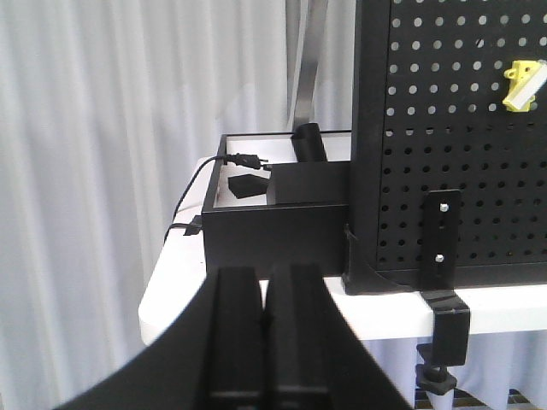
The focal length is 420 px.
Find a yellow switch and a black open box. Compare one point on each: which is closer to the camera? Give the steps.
Yellow switch: at (523, 84), depth ≈ 31.2 cm
Black open box: at (273, 209), depth ≈ 38.0 cm
Compare the depths: 31.2 < 38.0
Closer to the camera: yellow switch
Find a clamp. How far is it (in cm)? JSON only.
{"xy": [445, 299], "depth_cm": 35.9}
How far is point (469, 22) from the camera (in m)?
0.310
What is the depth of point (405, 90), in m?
0.323
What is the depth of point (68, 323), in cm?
119.4
